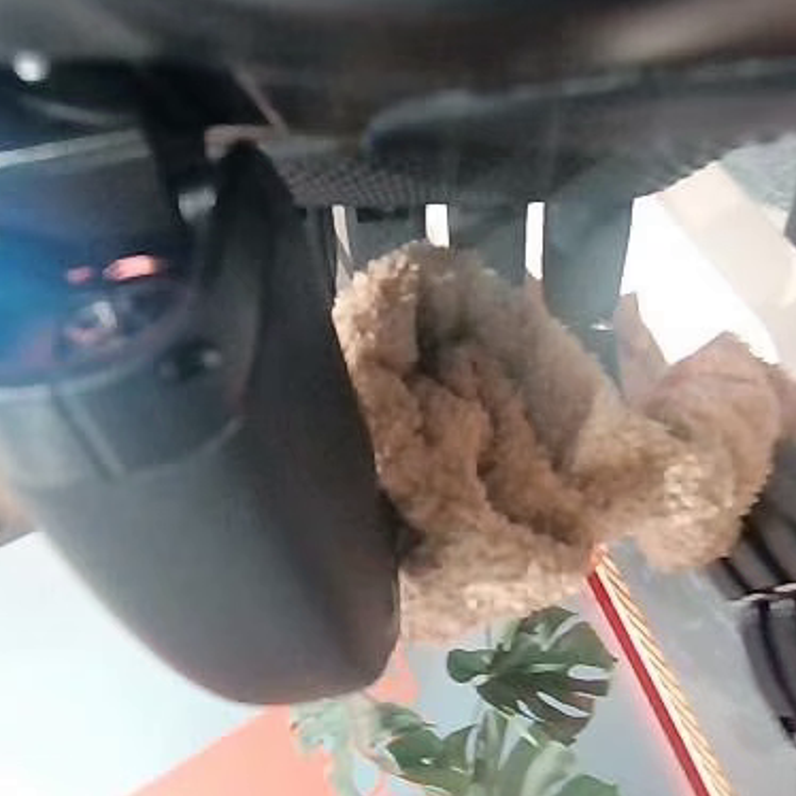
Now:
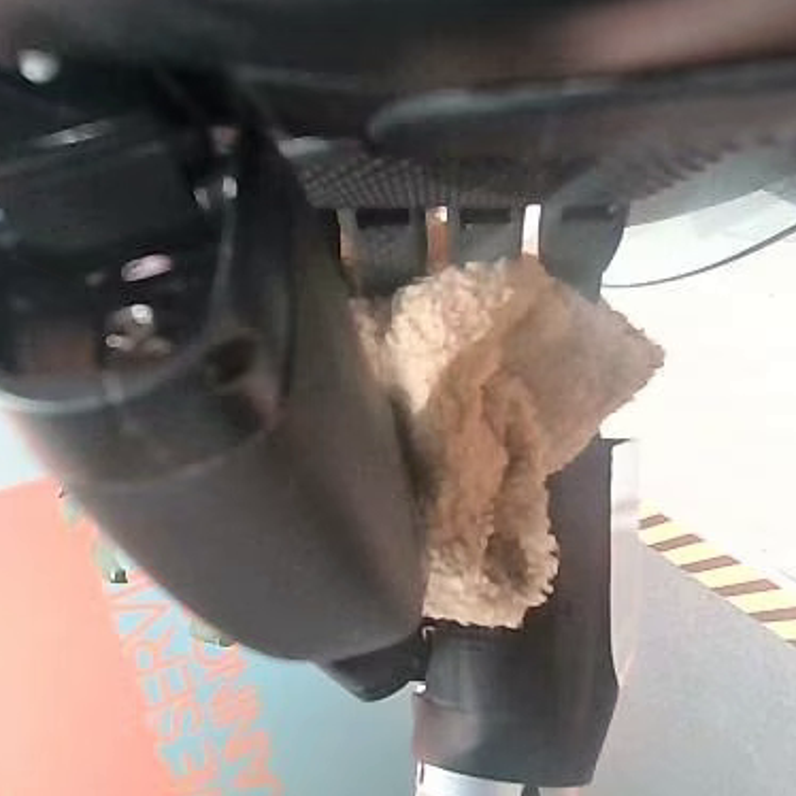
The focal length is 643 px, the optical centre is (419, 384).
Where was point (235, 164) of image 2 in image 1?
on the gripper
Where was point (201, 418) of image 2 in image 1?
on the gripper
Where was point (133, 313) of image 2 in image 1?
moved
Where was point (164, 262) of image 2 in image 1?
moved
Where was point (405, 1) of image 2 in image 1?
on the gripper
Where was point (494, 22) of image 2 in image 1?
on the gripper
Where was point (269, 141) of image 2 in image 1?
on the gripper
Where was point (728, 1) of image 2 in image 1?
on the gripper
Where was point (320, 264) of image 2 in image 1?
on the gripper
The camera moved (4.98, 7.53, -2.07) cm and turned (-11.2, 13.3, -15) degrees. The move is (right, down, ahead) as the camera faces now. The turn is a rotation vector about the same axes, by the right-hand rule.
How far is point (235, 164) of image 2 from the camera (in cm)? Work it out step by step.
In image 1: it moves with the camera, so can't triangulate
Depth by eye: about 6.7 cm
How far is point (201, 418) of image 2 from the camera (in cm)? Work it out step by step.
In image 1: it moves with the camera, so can't triangulate
Depth by eye: about 6.6 cm
